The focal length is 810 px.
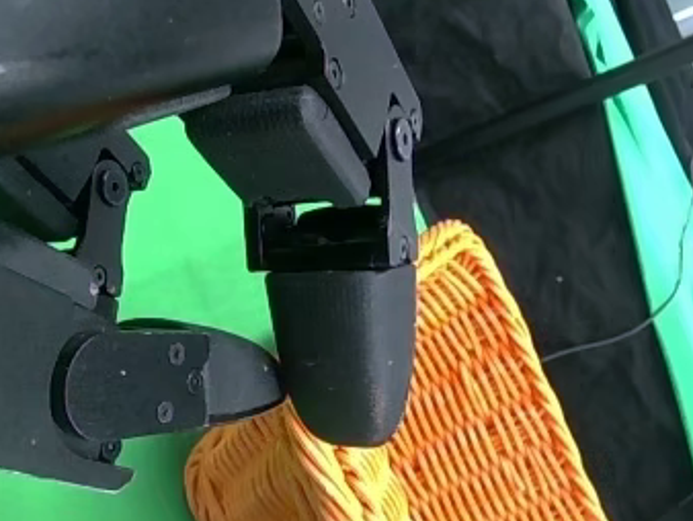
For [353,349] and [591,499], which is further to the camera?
[591,499]

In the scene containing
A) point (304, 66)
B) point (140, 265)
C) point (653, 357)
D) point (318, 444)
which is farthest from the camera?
point (653, 357)

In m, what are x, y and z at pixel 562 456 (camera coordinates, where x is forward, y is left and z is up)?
(0.374, -0.099, -0.090)

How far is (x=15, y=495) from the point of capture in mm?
218

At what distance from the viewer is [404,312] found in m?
0.14

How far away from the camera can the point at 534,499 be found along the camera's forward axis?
14.70 inches

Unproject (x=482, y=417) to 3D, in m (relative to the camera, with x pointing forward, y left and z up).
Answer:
(0.373, -0.062, -0.072)

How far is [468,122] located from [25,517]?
0.69 metres

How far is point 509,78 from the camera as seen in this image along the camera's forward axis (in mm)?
815

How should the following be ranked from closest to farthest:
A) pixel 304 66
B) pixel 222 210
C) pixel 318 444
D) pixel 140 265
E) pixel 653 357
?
pixel 304 66, pixel 318 444, pixel 140 265, pixel 222 210, pixel 653 357

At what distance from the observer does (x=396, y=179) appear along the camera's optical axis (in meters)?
0.13

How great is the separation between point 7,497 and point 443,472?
214mm

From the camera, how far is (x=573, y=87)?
775 mm

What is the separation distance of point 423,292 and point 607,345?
52.9 centimetres

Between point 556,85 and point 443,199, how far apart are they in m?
0.16

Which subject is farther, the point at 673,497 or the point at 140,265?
the point at 673,497

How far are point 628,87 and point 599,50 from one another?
78mm

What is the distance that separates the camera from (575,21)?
79.5cm

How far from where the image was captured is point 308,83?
112 mm

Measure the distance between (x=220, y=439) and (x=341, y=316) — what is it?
0.15 meters

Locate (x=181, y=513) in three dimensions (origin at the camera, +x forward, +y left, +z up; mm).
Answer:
(268, 56, -86)

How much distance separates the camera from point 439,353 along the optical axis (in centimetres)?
37.4

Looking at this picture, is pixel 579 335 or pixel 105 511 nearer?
pixel 105 511
